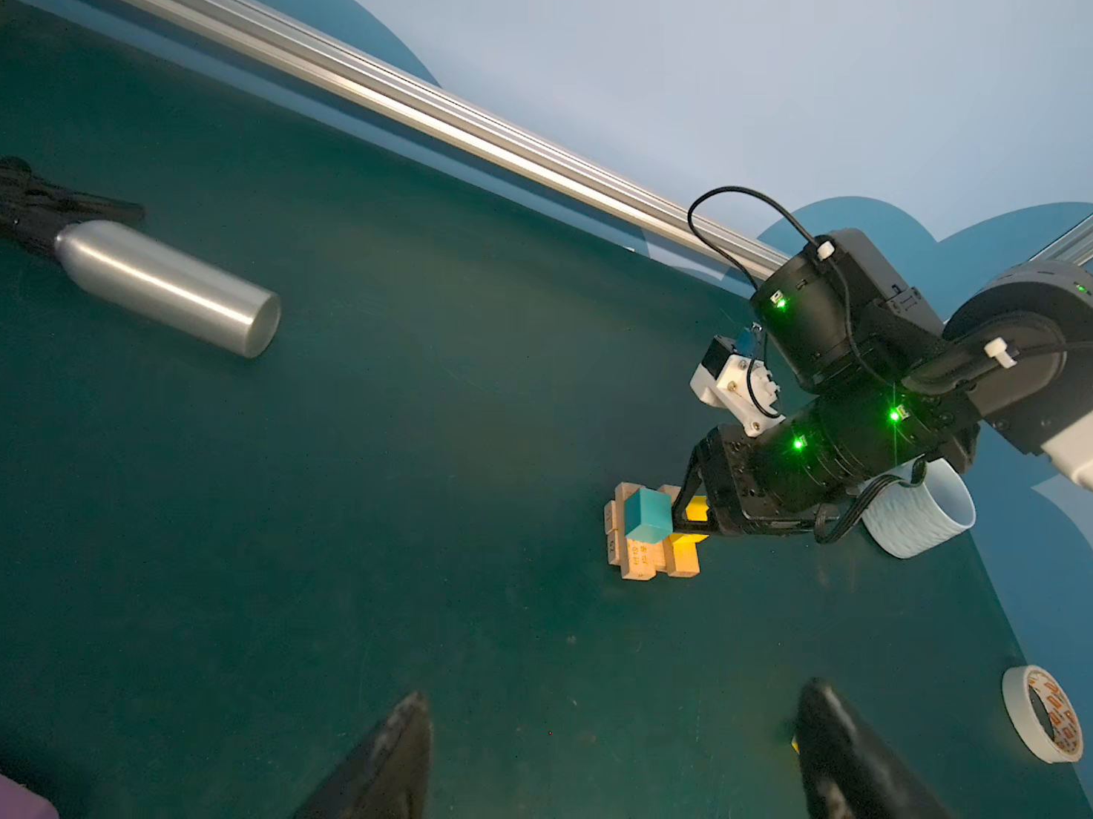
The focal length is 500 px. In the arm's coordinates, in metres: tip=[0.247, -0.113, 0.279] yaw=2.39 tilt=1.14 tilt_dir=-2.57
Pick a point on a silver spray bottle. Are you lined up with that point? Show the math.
Silver spray bottle: at (165, 290)
Going straight down, the gripper lands at: (388, 771)
Error right in the picture ≈ -0.194 m
Error up in the picture ≈ 0.231 m
Picture right, in the arm's axes = (cos(yaw), sin(yaw)) = (cos(2.39), sin(2.39)) = (-0.731, 0.683)
Picture up, in the arm's axes = (-sin(yaw), cos(yaw)) = (-0.683, -0.731)
Move = error right * picture right + error up * picture up = -0.194 * (-0.731, 0.683) + 0.231 * (-0.683, -0.731) = (-0.016, -0.301) m
New position = tip + move = (0.247, -0.113) + (-0.016, -0.301) = (0.231, -0.414) m
Length of the move = sqrt((-0.016)^2 + (-0.301)^2) = 0.301 m
Lined up (within 0.02 m)? 0.301 >= 0.02, so no
